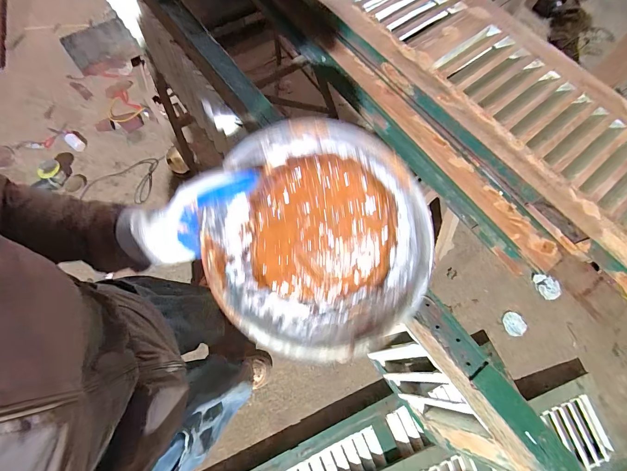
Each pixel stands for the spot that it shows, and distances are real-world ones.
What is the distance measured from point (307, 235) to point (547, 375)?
4.716 ft

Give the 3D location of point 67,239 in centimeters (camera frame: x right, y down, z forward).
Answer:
(-24.3, 0.4, 31.1)

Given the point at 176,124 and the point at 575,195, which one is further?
the point at 176,124

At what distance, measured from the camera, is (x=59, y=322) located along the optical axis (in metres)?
0.223

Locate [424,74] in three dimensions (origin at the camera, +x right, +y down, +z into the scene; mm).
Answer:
(234, -338, 664)

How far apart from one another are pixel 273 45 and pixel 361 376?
5.430ft

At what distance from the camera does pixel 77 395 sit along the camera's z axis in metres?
0.216

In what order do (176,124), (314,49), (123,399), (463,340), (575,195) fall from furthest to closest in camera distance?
(176,124)
(314,49)
(575,195)
(463,340)
(123,399)

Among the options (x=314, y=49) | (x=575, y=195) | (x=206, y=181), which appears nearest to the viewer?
(x=206, y=181)

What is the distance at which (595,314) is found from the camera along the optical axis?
4.512 ft

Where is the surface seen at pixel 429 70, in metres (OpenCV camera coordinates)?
(0.245, -0.348, 0.663)

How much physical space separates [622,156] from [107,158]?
1874 mm

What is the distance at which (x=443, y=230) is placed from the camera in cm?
125.9

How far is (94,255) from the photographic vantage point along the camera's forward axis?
12.99 inches

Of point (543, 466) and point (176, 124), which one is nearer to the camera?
point (543, 466)

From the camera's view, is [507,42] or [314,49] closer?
[507,42]

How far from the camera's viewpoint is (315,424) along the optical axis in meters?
1.208

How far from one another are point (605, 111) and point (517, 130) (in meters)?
0.206

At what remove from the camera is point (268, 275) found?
1.178 ft

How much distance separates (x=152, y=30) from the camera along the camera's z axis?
0.609 metres

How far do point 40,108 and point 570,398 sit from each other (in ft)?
8.941

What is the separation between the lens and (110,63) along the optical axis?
0.901 m

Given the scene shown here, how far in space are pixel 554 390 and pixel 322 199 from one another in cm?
138.1
